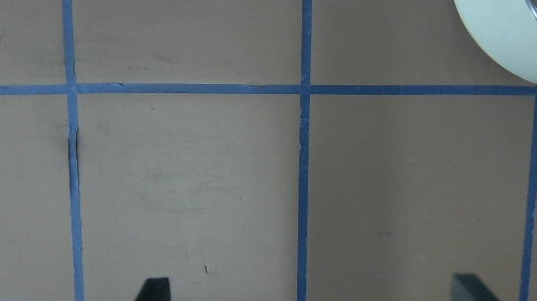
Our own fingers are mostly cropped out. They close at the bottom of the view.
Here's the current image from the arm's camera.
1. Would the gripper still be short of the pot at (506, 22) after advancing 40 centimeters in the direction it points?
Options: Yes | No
No
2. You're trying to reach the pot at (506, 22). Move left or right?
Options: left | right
right
